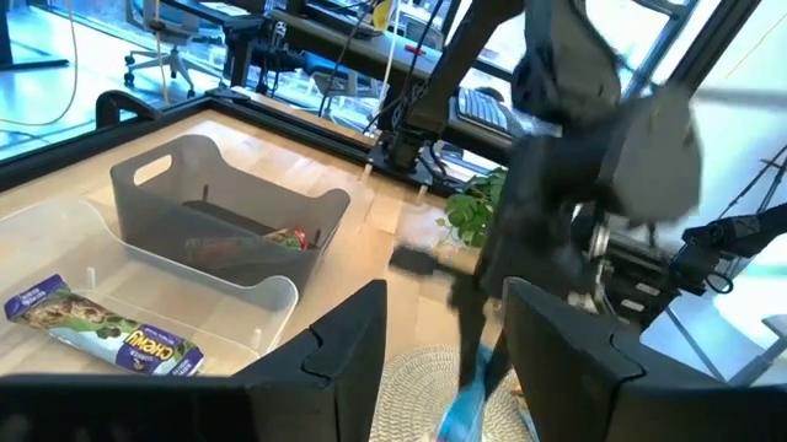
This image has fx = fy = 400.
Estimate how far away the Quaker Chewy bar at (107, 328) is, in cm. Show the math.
Actual span ≈ 13.4 cm
Edge pixels: (22, 292), (198, 367)
Span in pixels = √((198 - 22)² + (367 - 292)²) = 191 px
Depth = focal length · actual span / span in pixels = 400 · 13.4 / 191 = 28.1 cm
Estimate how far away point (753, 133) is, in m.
2.85
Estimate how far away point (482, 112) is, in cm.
111.5
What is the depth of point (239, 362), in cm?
32.2
